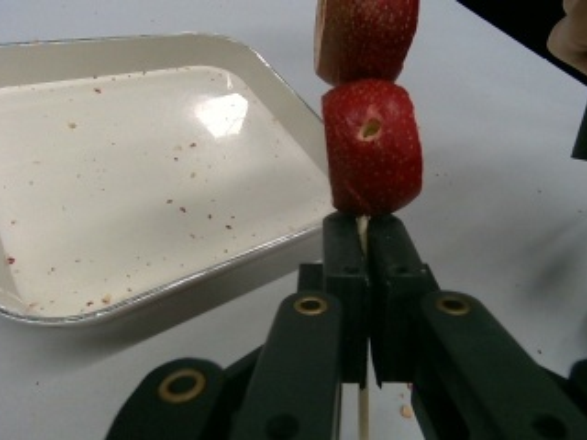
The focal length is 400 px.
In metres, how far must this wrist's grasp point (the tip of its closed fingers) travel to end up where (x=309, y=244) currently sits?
0.063

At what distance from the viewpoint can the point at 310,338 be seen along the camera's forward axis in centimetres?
6.2

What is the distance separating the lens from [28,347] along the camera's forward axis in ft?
0.418

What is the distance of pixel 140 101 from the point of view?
8.21 inches

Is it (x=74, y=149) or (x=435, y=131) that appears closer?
(x=74, y=149)

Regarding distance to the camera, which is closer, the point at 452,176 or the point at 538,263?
the point at 538,263

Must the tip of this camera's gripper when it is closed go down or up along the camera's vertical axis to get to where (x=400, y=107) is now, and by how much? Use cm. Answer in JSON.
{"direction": "up", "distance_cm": 3.2}

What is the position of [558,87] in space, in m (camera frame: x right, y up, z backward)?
(0.246, 0.123, -0.352)

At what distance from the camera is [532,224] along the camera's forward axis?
0.708 feet

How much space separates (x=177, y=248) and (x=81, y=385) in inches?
2.17

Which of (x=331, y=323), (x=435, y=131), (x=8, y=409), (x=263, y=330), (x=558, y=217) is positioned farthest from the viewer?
(x=435, y=131)

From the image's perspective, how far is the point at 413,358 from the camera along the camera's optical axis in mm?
75

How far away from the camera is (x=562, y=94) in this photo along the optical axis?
0.344m

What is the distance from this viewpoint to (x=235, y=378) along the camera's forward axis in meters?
0.065

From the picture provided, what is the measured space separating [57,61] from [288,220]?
0.461ft

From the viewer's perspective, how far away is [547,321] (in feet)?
0.569

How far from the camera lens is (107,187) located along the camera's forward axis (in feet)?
0.554

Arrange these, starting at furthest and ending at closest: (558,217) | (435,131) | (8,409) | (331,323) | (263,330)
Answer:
(435,131)
(558,217)
(263,330)
(8,409)
(331,323)

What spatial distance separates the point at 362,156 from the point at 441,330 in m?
0.041

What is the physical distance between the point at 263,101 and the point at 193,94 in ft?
0.126

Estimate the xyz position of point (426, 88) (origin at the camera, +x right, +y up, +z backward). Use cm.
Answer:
(10.0, 9.9, -29.4)

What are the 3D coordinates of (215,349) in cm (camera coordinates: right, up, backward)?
(-2.6, -4.4, -13.8)

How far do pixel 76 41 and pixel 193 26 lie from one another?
0.309ft

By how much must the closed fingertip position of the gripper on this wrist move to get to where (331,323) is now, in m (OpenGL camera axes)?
(-0.010, -0.010, 0.047)

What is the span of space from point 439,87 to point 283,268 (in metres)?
0.216

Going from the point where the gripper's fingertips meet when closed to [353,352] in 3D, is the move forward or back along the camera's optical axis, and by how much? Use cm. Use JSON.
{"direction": "back", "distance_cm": 3.5}

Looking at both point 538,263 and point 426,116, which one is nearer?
point 538,263
